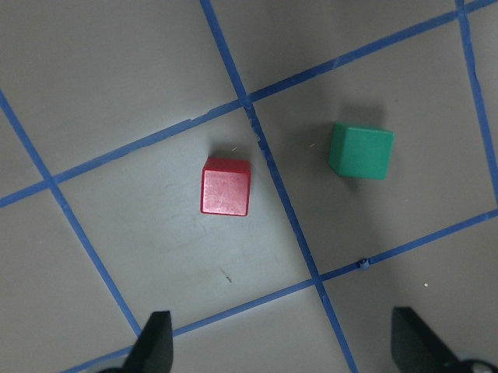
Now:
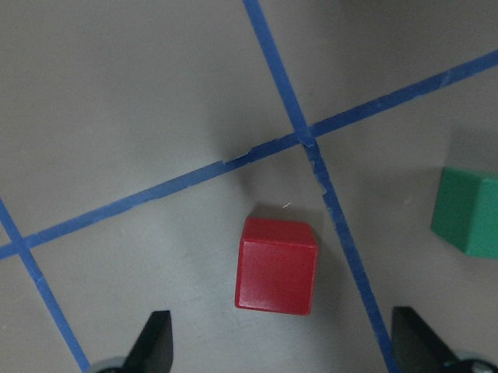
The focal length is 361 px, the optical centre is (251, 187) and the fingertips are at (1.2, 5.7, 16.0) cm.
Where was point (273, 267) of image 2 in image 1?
[224, 186]
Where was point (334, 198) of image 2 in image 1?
[266, 144]
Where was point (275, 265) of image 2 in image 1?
[225, 185]
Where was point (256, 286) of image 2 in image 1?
[213, 198]
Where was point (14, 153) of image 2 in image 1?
[45, 115]
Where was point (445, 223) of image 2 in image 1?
[333, 158]
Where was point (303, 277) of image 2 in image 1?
[244, 192]
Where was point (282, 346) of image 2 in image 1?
[233, 244]
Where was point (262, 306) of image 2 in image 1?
[217, 211]
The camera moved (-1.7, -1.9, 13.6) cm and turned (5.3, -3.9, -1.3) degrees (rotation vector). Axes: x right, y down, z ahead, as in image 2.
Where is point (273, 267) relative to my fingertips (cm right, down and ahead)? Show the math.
Match in image 1: (224, 186)
Lens distortion: small
Corrected for the turn = (224, 186) rotated by (-5.3, 3.9, 1.3) degrees = (248, 219)
Disparity in y = 219 − 267 = -48 px
Pixels from centre = 219 − 187 = 32 px
Depth = (focal length × move down − pixels from centre × move ahead) ÷ disparity = (361 × (-1.9) − 32 × 13.6) ÷ (-48) = (-685.9 − 435.2) ÷ (-48) = -1121.1 ÷ (-48) = 23.4 cm
Right of the camera = (x − centre x) × depth ÷ focal length = (273 − 251) × 23.4 ÷ 361 = 1.4 cm
Down from the camera = (y − centre y) × depth ÷ focal length = (267 − 187) × 23.4 ÷ 361 = 5.2 cm
From the fingertips = (right, down, depth) − fingertips = (1.4, 5.2, 23.4) − (1.2, 5.7, 16.0) = (0.2, -0.5, 7.4) cm
Between the fingers? no
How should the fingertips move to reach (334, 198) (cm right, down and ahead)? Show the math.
Match in image 1: (266, 144)
Lens distortion: small
Corrected for the turn = (266, 144) rotated by (-5.3, 3.9, 1.3) degrees = (291, 178)
Disparity in x = 291 − 334 = -43 px
Pixels from centre = 291 − 251 = 40 px
Depth = (focal length × move right − pixels from centre × move ahead) ÷ disparity = (361 × (-1.7) − 40 × 13.6) ÷ (-43) = (-613.7 − 544) ÷ (-43) = -1157.7 ÷ (-43) = 26.9 cm
Right of the camera = (x − centre x) × depth ÷ focal length = (334 − 251) × 26.9 ÷ 361 = 6.2 cm
Down from the camera = (y − centre y) × depth ÷ focal length = (198 − 187) × 26.9 ÷ 361 = 0.8 cm
From the fingertips = (right, down, depth) − fingertips = (6.2, 0.8, 26.9) − (1.2, 5.7, 16.0) = (5.0, -4.9, 10.9) cm
Between the fingers? no
